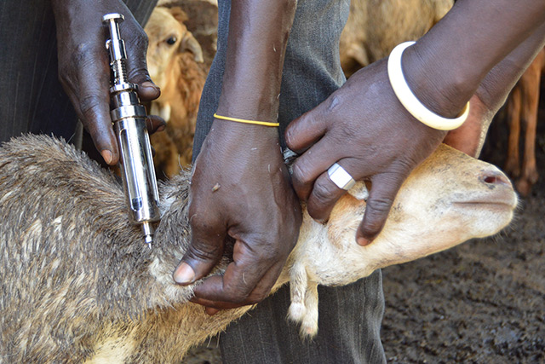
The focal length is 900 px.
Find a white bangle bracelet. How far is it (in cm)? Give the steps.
Location: (413, 100)
Endpoints: (388, 58), (447, 130)
Span in pixels = √((447 - 388)² + (130 - 58)²) = 93 px
Physical span ≈ 7.4 cm
Distance = focal length × physical span / span in pixels = 900 × 7.4 / 93 = 71.6 cm
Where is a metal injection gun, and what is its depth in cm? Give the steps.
Location: (131, 136)
Endpoints: (111, 14), (150, 247)
Span in pixels = √((150 - 111)² + (247 - 14)²) = 236 px
Physical span ≈ 21.7 cm
Distance = focal length × physical span / span in pixels = 900 × 21.7 / 236 = 82.8 cm
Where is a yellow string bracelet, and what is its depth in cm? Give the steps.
Location: (246, 121)
Endpoints: (214, 116), (279, 124)
Span in pixels = √((279 - 214)² + (124 - 116)²) = 65 px
Physical span ≈ 5.5 cm
Distance = focal length × physical span / span in pixels = 900 × 5.5 / 65 = 76.2 cm
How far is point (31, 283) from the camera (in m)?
0.82
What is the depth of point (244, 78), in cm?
73.9
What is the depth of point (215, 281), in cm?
78.0
